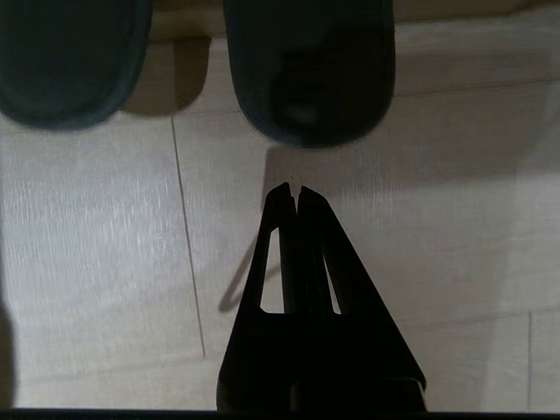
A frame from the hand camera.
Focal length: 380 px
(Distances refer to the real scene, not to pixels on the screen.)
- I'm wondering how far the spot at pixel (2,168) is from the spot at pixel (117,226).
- About 0.090 m.
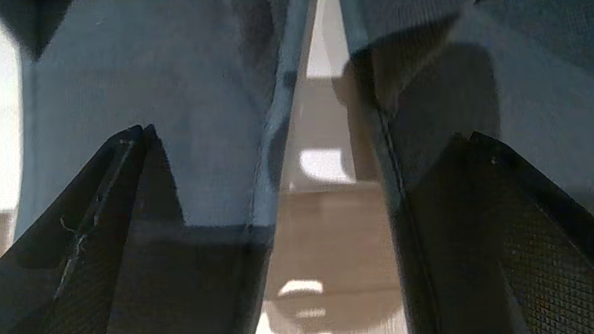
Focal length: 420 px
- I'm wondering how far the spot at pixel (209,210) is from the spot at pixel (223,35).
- About 0.054 m.
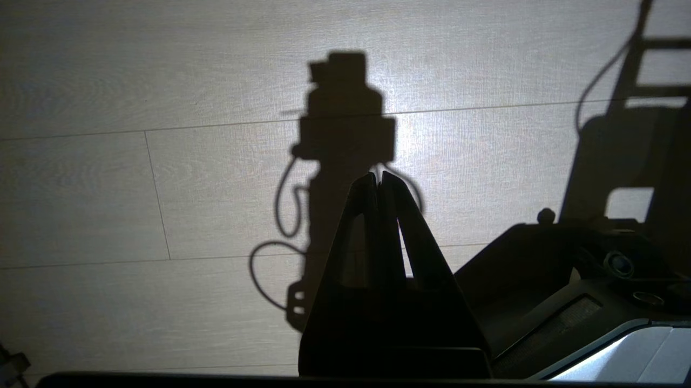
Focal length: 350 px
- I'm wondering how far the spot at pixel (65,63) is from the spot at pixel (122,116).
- About 0.099 m.
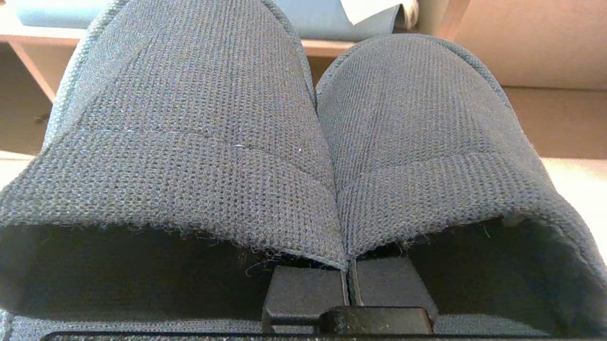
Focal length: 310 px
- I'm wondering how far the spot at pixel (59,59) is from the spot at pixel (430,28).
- About 0.756 m.
